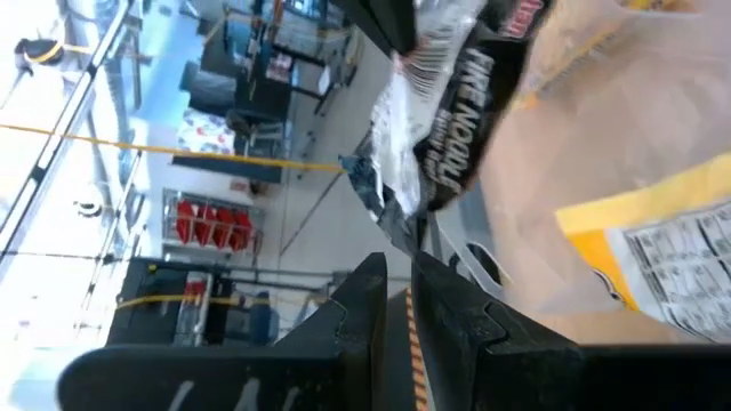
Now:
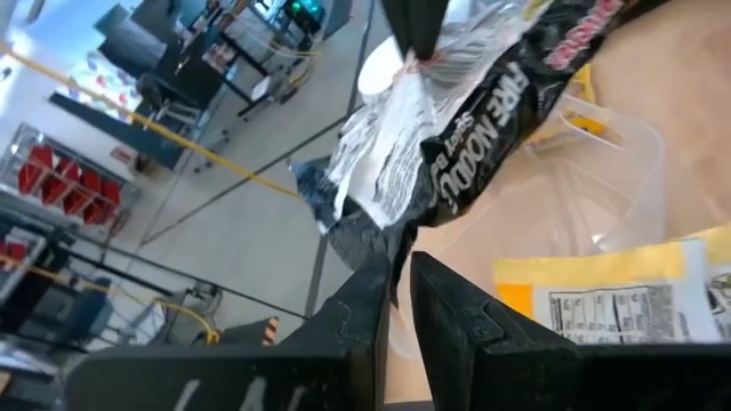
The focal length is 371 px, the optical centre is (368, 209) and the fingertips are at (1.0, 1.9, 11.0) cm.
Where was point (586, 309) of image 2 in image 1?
[672, 240]
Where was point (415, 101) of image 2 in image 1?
[406, 103]
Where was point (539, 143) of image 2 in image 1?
[606, 41]
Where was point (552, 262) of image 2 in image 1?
[617, 201]
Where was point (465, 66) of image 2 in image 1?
[441, 53]
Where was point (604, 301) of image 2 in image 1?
[690, 228]
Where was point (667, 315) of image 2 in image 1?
out of view
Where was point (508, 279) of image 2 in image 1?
[577, 228]
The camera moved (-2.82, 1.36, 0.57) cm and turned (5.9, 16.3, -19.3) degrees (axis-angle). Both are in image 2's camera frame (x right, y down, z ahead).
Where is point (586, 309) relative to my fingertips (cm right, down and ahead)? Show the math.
In image 1: (672, 240)
Lens distortion: small
Without the rotation = (672, 240) rotated by (-5.9, -16.3, 19.3) degrees = (504, 341)
Parallax in x = 504 - 586 = -82 px
Pixels from centre = 504 - 368 = 136 px
Depth = (focal length × move right - pixels from centre × move ahead) / parallax = (371 × (-2.82) - 136 × 0.57) / (-82) = (-1046.22 - 77.52) / (-82) = -1123.74 / (-82) = 13.7 cm
Right of the camera = (x - centre x) × depth / focal length = (586 - 368) × 13.7 / 371 = 8.1 cm
Down from the camera = (y - centre y) × depth / focal length = (309 - 209) × 13.7 / 371 = 3.7 cm
From the fingertips = (right, down, depth) - fingertips = (8.1, 3.7, 13.7) - (1.0, 1.9, 11.0) = (7.1, 1.8, 2.7) cm
Between the fingers? no
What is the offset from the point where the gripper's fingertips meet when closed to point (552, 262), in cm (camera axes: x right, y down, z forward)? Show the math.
In image 1: (617, 201)
Lens distortion: small
Without the rotation = (617, 201) rotated by (-5.9, -16.3, 19.3) degrees = (474, 294)
Parallax in x = 474 - 552 = -78 px
Pixels from centre = 474 - 368 = 106 px
Depth = (focal length × move right - pixels from centre × move ahead) / parallax = (371 × (-2.82) - 106 × 0.57) / (-78) = (-1046.22 - 60.42) / (-78) = -1106.64 / (-78) = 14.2 cm
Right of the camera = (x - centre x) × depth / focal length = (552 - 368) × 14.2 / 371 = 7.0 cm
Down from the camera = (y - centre y) × depth / focal length = (262 - 209) × 14.2 / 371 = 2.0 cm
From the fingertips = (right, down, depth) - fingertips = (7.0, 2.0, 14.2) - (1.0, 1.9, 11.0) = (6.0, 0.1, 3.2) cm
Between the fingers? no
